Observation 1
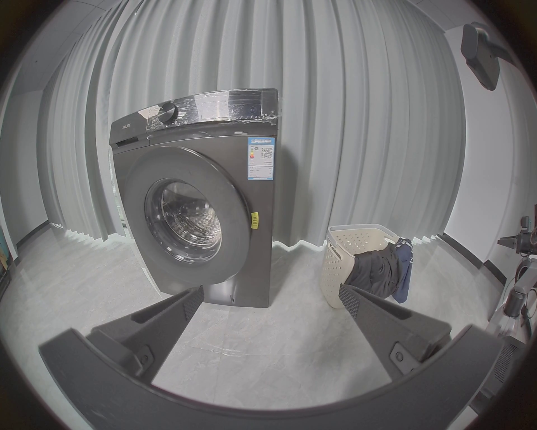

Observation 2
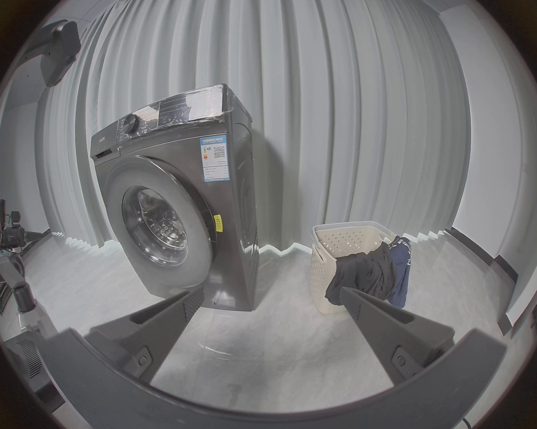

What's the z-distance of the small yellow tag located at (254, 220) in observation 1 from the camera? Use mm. Roughly 423 millimetres
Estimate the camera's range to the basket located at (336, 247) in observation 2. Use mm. Roughly 696 millimetres
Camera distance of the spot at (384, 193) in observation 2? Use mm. Roughly 887 millimetres
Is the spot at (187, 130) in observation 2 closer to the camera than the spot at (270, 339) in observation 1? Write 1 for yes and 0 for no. 1
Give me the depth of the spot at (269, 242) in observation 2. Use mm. Roughly 1057 millimetres
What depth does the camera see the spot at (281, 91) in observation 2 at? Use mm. Roughly 643 millimetres
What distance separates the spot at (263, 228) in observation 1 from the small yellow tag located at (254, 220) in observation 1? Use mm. Roughly 36 millimetres
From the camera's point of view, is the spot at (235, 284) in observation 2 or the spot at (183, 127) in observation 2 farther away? The spot at (235, 284) in observation 2
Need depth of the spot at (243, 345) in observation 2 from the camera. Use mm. Roughly 461 millimetres
